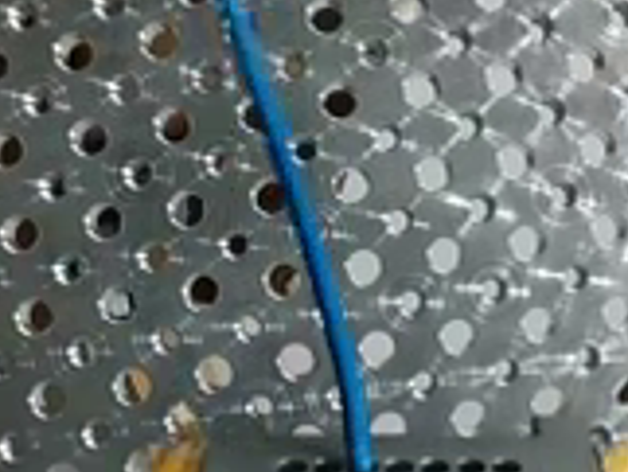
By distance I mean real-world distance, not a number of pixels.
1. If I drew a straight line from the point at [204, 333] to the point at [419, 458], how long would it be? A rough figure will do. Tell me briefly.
About 7 inches, straight-line.
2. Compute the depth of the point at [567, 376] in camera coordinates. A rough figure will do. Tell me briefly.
11 inches, roughly.
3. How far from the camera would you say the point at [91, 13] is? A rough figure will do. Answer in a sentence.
I'd estimate 11 inches.
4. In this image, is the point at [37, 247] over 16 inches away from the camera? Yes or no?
no
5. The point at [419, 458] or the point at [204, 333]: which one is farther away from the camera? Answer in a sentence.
It would be the point at [204, 333].
